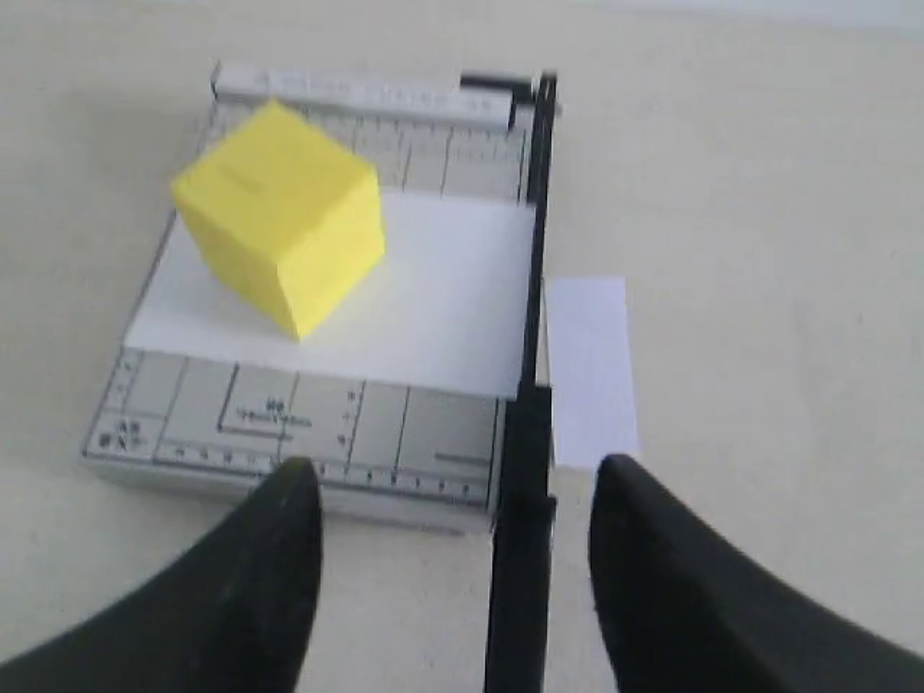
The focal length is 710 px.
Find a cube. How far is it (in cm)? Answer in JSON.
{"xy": [280, 205], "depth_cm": 28.6}
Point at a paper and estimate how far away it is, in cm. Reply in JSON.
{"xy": [595, 422], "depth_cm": 35.0}
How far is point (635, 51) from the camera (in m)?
0.476
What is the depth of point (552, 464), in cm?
34.1
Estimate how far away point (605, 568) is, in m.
0.110
